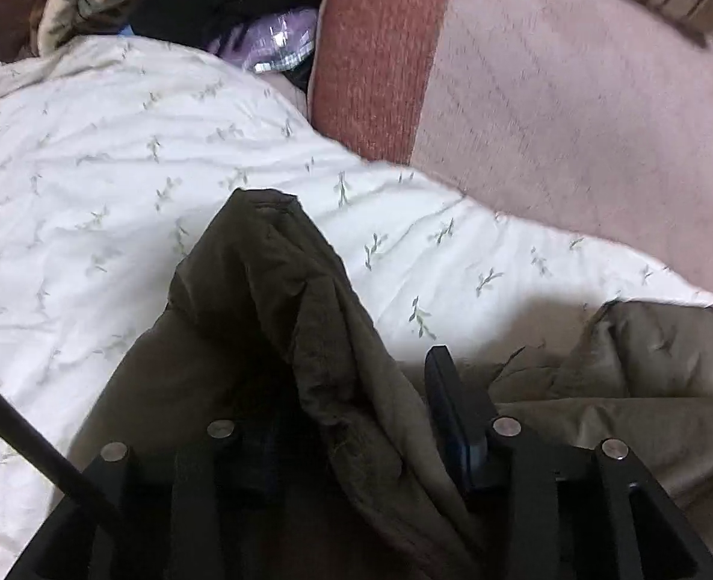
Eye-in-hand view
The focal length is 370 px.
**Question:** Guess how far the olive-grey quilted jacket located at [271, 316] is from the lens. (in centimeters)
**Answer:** 10.1 centimeters.

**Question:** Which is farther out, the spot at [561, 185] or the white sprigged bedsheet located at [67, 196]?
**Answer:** The spot at [561, 185] is farther.

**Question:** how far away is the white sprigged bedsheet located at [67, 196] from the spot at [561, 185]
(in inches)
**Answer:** Roughly 14.6 inches.

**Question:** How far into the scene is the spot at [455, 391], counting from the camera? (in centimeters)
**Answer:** Approximately 9.1 centimeters.

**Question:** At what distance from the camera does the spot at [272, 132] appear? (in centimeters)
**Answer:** About 26.1 centimeters.

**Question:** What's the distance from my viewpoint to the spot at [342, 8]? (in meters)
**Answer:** It's 0.228 meters away.

